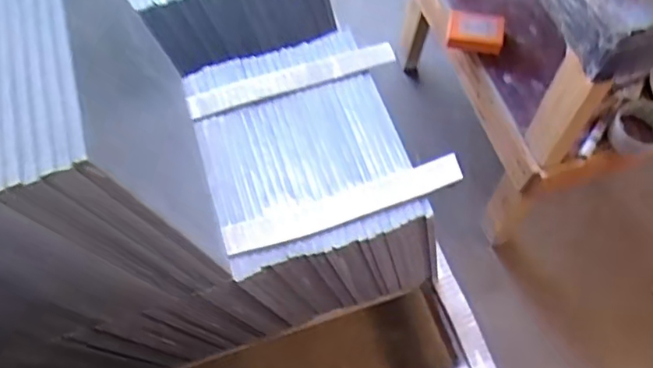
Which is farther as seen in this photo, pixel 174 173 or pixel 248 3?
pixel 248 3

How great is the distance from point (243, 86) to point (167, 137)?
0.20 metres

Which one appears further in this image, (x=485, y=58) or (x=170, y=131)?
(x=485, y=58)

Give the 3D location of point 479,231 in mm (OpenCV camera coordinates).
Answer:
(298, 92, 1123)

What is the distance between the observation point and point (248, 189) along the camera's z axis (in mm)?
725

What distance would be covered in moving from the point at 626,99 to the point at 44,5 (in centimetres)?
83.4

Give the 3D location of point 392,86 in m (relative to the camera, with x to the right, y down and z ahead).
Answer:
(0.153, -0.225, 1.335)

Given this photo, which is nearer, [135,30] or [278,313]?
[135,30]

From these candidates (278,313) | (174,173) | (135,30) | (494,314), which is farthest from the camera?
(494,314)

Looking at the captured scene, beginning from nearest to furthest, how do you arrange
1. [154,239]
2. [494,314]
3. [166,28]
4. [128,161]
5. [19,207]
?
[19,207]
[128,161]
[154,239]
[166,28]
[494,314]

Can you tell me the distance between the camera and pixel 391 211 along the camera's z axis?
2.284ft

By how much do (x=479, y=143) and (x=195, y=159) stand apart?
83.1cm

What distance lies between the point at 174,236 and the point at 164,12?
505 mm

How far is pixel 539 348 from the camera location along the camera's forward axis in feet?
3.52

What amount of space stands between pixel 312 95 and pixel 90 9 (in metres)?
0.33

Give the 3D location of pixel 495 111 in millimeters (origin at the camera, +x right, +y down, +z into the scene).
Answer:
(297, -128, 1008)

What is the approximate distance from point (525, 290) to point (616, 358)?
7.65 inches

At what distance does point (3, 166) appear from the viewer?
1.270 feet

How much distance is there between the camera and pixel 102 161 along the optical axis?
0.41 metres

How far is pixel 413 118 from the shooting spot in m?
1.34

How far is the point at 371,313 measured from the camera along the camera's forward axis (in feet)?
3.52

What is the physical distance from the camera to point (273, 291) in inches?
29.48

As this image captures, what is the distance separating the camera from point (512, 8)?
1065 mm
